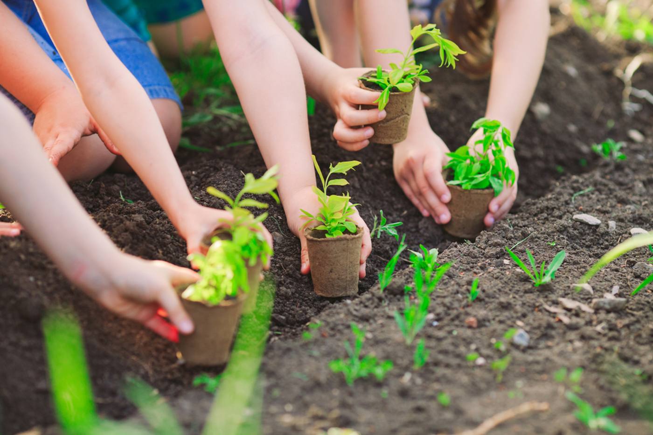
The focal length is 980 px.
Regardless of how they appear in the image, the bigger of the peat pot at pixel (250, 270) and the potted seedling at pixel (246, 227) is the potted seedling.
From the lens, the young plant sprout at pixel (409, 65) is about 117 centimetres away.
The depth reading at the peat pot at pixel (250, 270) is 97 centimetres.
